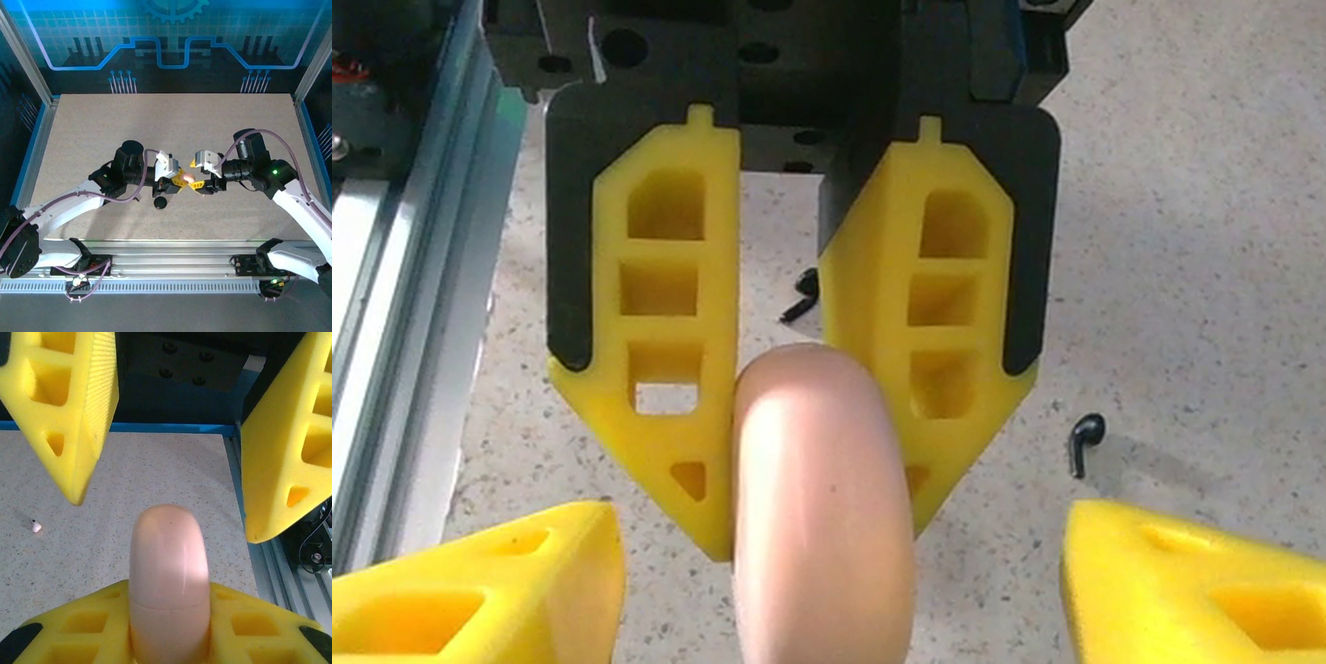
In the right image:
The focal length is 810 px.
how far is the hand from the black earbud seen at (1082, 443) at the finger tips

13.0 in

